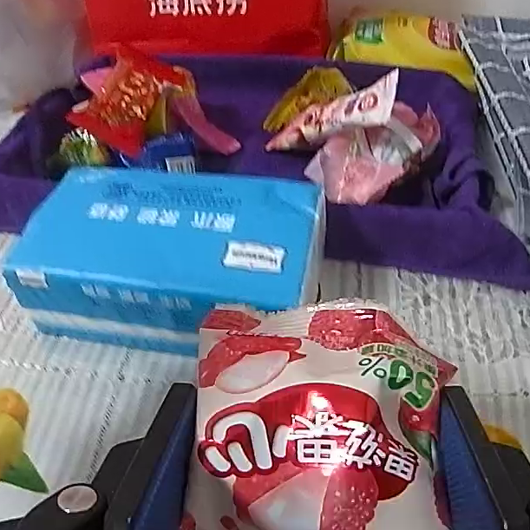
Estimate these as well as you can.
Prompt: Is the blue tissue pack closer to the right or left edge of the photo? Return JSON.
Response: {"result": "left"}

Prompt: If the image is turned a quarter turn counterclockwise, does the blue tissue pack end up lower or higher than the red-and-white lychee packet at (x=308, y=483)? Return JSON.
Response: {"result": "lower"}

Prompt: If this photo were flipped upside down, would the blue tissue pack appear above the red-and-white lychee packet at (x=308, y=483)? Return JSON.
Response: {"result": "no"}

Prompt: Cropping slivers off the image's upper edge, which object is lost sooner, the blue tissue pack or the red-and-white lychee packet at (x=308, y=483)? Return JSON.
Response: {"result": "the blue tissue pack"}

